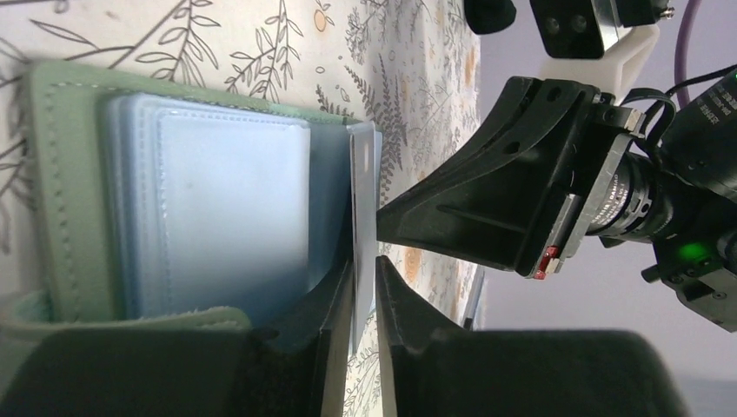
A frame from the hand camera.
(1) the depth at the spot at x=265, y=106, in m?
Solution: 0.122 meters.
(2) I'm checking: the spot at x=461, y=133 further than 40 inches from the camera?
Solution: No.
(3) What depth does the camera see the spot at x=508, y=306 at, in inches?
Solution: 31.1 inches.
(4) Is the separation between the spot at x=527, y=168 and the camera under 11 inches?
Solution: Yes.
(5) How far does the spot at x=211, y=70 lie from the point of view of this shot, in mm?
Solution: 101 millimeters.
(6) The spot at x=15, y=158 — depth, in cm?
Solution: 6.4 centimeters.
